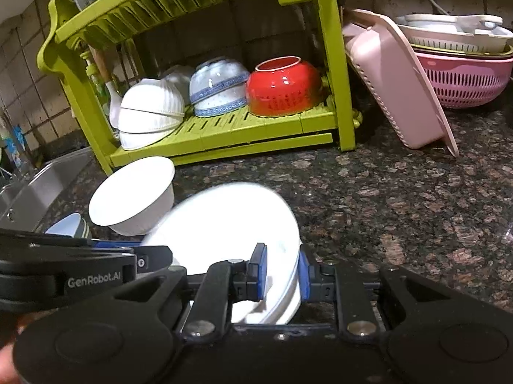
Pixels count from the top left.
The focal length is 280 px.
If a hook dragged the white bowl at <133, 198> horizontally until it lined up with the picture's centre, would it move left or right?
right
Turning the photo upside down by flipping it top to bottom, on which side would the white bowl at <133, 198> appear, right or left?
left
